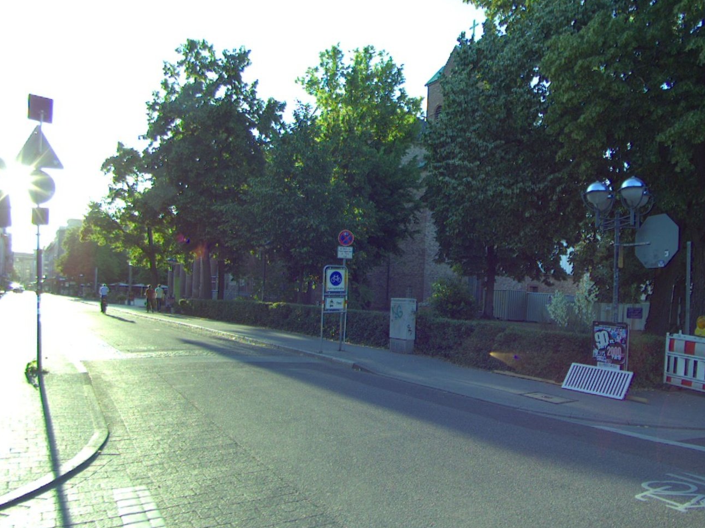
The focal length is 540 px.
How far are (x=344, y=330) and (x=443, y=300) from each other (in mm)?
3773

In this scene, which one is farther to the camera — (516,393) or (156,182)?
(156,182)

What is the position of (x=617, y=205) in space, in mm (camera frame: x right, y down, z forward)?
(6026, -1265, 12463)

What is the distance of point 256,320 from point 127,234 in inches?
986

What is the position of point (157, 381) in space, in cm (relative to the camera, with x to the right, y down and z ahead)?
(-317, 184, 865)

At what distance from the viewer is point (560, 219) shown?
48.1ft

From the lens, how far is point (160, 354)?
11.7 m

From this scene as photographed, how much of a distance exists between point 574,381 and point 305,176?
16.3 metres

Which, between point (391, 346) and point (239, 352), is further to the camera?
point (391, 346)

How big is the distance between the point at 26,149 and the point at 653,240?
10949 mm

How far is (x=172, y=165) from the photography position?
30888 millimetres

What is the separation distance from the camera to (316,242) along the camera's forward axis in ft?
72.7

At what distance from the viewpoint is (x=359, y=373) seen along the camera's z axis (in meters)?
10.8

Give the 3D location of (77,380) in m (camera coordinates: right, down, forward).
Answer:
(-4.35, 1.77, 8.39)

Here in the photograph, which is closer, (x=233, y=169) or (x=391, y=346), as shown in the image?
(x=391, y=346)

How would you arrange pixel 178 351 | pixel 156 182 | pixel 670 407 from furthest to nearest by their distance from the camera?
1. pixel 156 182
2. pixel 178 351
3. pixel 670 407

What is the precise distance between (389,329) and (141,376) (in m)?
7.51

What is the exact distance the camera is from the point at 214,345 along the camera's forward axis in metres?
13.7

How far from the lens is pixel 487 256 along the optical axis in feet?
131

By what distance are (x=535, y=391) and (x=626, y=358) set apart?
8.40 ft

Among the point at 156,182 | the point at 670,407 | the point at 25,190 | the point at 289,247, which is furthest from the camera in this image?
the point at 156,182

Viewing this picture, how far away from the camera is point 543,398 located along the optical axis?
883cm

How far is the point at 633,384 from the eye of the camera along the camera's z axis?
34.7 ft
